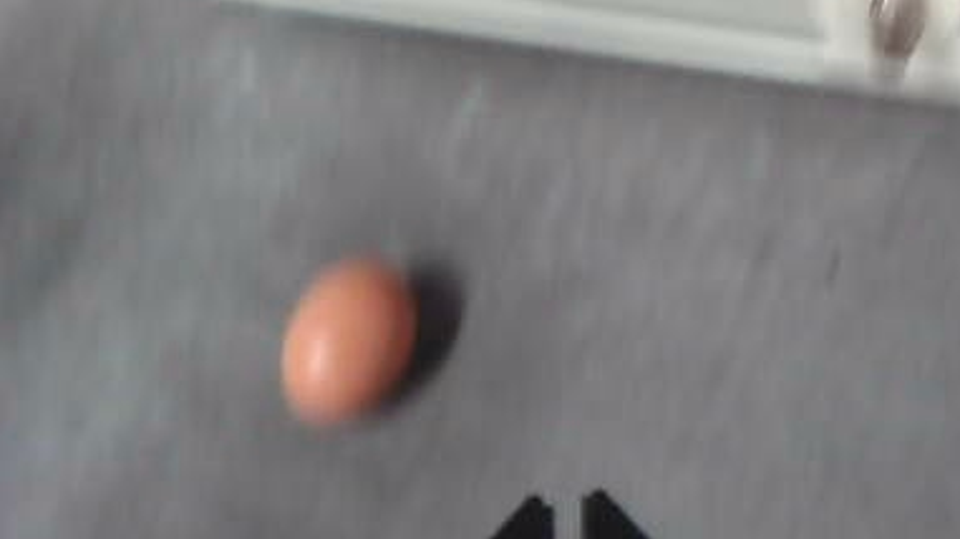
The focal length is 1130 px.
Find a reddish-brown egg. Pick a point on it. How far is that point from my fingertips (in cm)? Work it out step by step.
Where the fingertips would meet: pixel (570, 528), depth ~ 12.3 cm
Reddish-brown egg: pixel (348, 336), depth ~ 38.5 cm
Ahead = object depth - fingertip depth = 38.5 - 12.3 = 26.2 cm
Right of the fingertips ~ -7.3 cm
Down from the fingertips ~ -0.2 cm
Total distance = sqrt(ahead**2 + right**2 + down**2) = sqrt(26.2**2 + (-7.3)**2 + (-0.2)**2) = 27.2 cm
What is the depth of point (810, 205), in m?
0.392
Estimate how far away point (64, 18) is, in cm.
58.8
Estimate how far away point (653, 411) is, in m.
0.374
